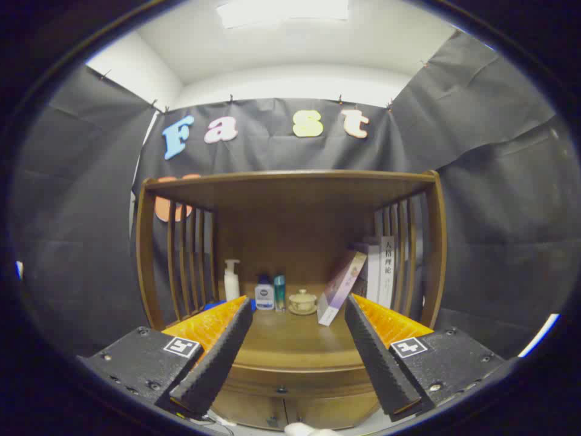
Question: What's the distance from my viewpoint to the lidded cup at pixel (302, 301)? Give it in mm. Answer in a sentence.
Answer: From the viewpoint of this photo, the lidded cup at pixel (302, 301) is 508mm away.

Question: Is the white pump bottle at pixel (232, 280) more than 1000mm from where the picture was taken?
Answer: No

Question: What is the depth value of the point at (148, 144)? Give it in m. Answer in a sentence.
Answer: The distance from the camera to the point at (148, 144) is 0.997m.

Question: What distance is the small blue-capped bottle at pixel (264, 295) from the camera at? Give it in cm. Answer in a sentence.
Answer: From where the picture was taken, the small blue-capped bottle at pixel (264, 295) is about 55.8cm away.

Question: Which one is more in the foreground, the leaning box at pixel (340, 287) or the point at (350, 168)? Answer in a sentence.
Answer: Of the leaning box at pixel (340, 287) and the point at (350, 168), the lower depth value goes to the leaning box at pixel (340, 287).

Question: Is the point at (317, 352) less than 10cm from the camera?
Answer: No

